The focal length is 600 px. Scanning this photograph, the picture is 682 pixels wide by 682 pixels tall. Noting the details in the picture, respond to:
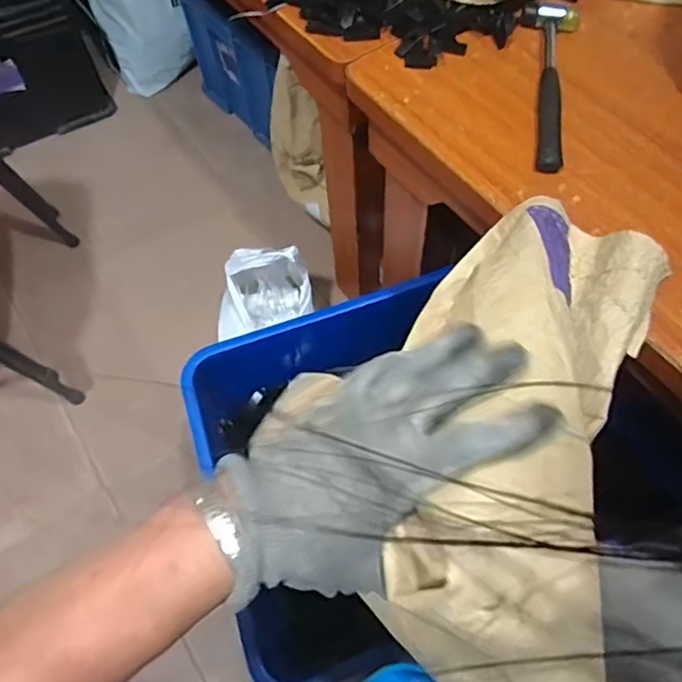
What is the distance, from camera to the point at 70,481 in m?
1.058

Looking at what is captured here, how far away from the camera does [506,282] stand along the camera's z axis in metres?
0.396

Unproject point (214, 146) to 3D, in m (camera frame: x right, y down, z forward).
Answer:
(-0.300, -0.464, 1.398)

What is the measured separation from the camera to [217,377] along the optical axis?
0.889 metres

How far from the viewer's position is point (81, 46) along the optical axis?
132.5 centimetres

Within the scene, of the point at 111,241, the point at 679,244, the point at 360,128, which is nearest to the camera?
the point at 679,244

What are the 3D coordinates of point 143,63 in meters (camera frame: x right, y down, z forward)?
(-0.487, -0.685, 1.439)

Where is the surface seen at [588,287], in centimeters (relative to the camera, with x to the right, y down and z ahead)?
(20.0, -4.4, 47.1)

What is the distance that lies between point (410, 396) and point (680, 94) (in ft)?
1.604

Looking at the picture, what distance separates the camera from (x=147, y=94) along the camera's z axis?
4.851 ft

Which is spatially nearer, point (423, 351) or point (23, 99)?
point (423, 351)

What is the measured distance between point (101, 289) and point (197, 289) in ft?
0.630

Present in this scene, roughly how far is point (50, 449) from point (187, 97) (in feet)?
2.932

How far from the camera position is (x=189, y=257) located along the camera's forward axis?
123.3cm

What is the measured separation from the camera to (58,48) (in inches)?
51.00

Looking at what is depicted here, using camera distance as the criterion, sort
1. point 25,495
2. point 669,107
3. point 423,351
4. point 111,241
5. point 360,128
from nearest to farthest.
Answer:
point 423,351 → point 669,107 → point 360,128 → point 25,495 → point 111,241

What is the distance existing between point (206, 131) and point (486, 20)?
954 mm

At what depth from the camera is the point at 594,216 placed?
50.9 cm

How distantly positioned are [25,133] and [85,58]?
22.2 centimetres

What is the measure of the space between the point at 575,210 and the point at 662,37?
0.285 metres

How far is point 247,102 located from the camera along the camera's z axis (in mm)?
1336

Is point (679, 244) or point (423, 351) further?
point (679, 244)

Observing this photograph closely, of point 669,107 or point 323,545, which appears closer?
point 323,545
